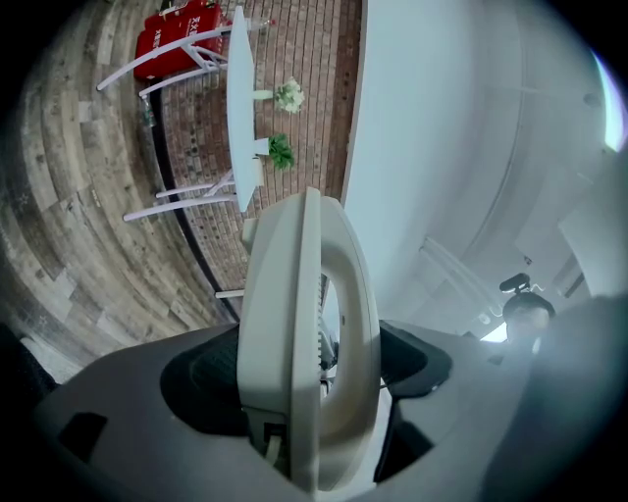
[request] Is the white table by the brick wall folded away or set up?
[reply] Set up
[request] Estimate how far from the lens the surface at (x=263, y=239) is.
[reply] ~0.099m.
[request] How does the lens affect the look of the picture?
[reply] It is a wide fisheye view with curved lines and dark corners.
[request] Guess how far the telephone @ (x=309, y=334) is from the lens.
[reply] ~0.071m.
[request] From the camera, how far is the surface at (x=187, y=306)?
[reply] ~1.014m.
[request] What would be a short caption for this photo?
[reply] Beige telephone held in a gripper
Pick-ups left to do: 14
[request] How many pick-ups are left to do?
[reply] 14 pick-ups
[request] The surface at (x=206, y=207) and the surface at (x=384, y=286): which is further from the camera?
[reply] The surface at (x=384, y=286).
